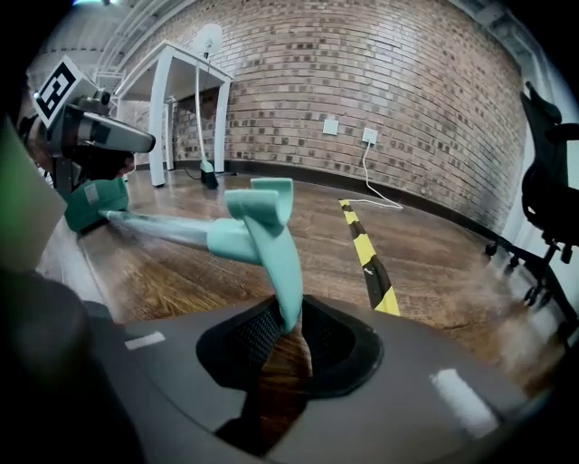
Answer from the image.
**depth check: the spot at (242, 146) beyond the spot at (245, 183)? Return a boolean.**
True

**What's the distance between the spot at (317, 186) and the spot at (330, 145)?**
About 11.2in

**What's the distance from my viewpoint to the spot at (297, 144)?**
About 32.5in

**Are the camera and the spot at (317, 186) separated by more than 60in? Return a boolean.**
False

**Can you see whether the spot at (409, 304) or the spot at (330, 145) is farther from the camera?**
The spot at (330, 145)

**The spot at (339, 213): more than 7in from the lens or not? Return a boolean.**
True

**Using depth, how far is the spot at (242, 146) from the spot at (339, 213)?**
About 35.4in

